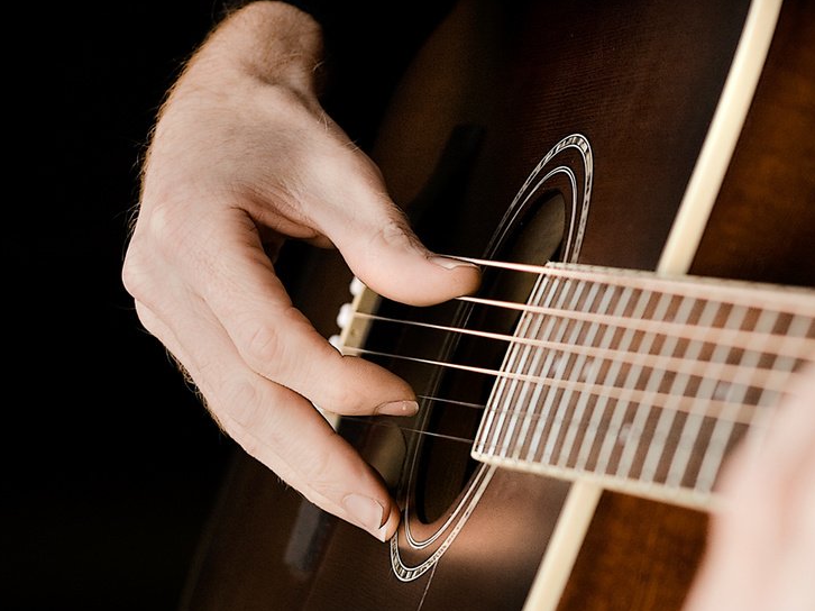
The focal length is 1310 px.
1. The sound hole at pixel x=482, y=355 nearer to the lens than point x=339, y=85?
Yes.
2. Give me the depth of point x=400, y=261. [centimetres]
It's about 35 centimetres away.
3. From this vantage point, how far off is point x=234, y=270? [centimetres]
Roughly 37 centimetres.
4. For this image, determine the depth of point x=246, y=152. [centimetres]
Somewhere near 41 centimetres.
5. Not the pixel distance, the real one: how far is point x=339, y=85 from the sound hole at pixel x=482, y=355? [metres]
It's about 0.18 metres.
